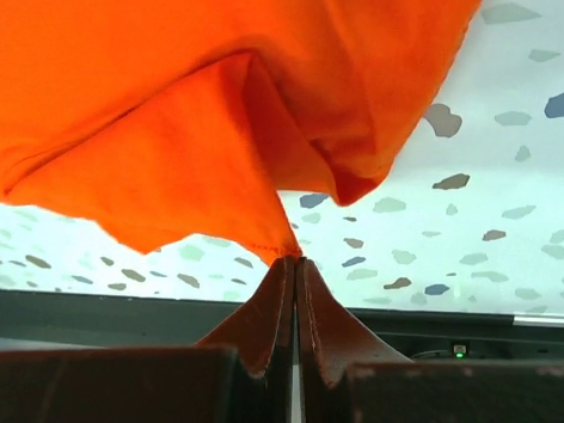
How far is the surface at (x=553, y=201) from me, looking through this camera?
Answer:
189 mm.
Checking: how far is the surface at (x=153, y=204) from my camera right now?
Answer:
213 mm.
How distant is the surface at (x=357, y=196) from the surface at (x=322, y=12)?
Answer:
79 mm.
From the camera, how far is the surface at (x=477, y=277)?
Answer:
250 mm.
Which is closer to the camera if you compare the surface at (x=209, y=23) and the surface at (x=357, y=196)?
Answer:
The surface at (x=209, y=23).
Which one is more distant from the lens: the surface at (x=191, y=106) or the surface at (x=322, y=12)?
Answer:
The surface at (x=191, y=106).
